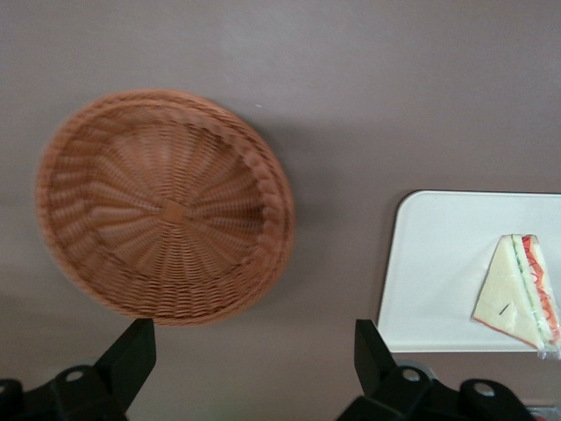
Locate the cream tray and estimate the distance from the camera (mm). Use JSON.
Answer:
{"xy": [438, 281], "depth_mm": 498}

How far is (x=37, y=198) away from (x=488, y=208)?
55.8cm

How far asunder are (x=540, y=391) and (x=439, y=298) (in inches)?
11.54

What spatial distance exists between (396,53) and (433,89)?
0.062 meters

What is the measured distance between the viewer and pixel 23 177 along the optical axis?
0.424 m

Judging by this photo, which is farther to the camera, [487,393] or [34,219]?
[34,219]

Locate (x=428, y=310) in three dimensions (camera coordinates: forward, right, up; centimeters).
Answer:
(51.7, 22.2, -14.6)

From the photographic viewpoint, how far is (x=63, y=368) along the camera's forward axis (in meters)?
0.537

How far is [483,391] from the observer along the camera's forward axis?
0.093 meters

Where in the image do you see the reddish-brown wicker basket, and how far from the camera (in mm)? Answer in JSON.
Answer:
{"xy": [167, 211], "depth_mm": 431}

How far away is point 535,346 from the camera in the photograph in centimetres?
42.1

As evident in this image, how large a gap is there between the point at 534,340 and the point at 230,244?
0.399 meters

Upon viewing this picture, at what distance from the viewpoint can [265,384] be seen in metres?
0.563

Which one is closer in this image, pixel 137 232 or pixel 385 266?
pixel 137 232

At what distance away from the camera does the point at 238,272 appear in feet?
1.493

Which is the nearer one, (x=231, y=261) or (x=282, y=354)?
(x=231, y=261)

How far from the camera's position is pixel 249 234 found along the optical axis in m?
0.445

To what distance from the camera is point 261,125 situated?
410 millimetres

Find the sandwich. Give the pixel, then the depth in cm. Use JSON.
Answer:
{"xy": [519, 290], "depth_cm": 43.8}

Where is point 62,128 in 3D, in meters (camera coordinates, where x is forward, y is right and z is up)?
(0.351, -0.229, 0.090)
